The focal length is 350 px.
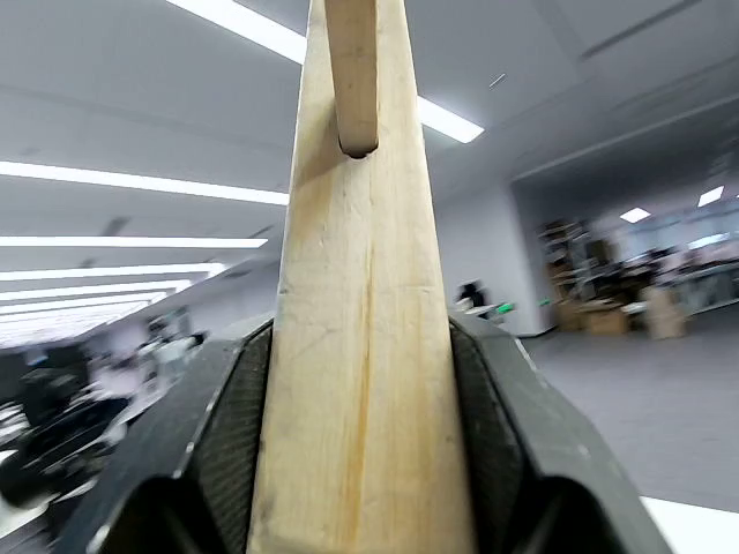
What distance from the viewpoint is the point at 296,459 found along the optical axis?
71 millimetres

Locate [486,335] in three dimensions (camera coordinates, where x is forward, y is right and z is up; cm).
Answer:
(7.2, 2.5, -0.7)

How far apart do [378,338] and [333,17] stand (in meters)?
0.07

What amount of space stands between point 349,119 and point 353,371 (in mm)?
65

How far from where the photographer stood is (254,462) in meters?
0.07

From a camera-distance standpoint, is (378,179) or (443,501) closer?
(443,501)

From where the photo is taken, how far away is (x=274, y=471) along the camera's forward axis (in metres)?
0.07

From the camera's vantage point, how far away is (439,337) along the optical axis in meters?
0.08

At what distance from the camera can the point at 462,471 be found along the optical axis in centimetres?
6.9

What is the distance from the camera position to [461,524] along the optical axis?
64 millimetres

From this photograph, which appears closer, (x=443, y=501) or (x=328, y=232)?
(x=443, y=501)

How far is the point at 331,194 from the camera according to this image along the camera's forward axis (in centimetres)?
9.5

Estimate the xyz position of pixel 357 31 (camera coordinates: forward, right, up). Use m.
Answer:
(0.076, -0.002, 0.058)

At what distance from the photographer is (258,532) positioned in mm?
66

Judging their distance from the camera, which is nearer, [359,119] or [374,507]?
[374,507]

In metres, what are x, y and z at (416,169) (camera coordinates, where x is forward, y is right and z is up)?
(0.103, 0.015, 0.039)

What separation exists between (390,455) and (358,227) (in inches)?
2.14

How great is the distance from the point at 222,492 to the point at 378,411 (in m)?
0.03

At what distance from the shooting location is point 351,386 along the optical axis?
0.07 m

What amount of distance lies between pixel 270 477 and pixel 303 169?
80mm

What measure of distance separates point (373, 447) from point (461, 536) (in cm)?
2.2
